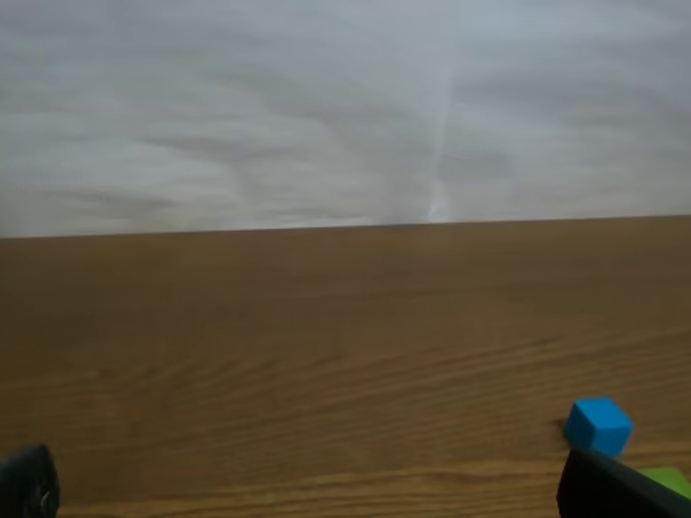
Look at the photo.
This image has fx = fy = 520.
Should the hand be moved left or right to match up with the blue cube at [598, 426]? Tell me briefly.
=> From the hand's current position, the blue cube at [598, 426] is to the right.
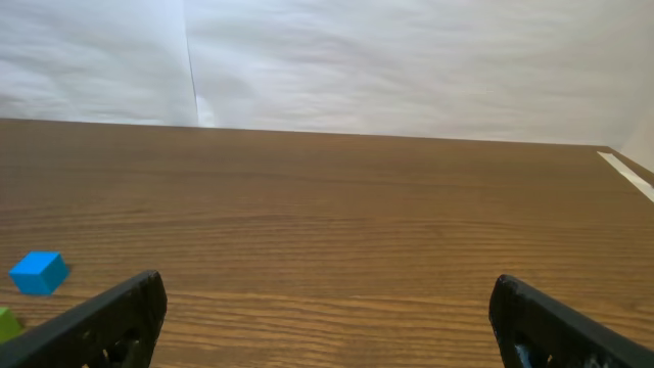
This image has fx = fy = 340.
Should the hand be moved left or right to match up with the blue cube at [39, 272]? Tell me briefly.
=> From the hand's current position, the blue cube at [39, 272] is to the left.
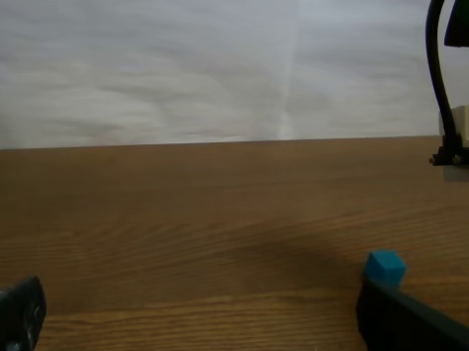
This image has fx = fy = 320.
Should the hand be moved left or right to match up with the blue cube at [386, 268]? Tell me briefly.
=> From the hand's current position, the blue cube at [386, 268] is to the right.
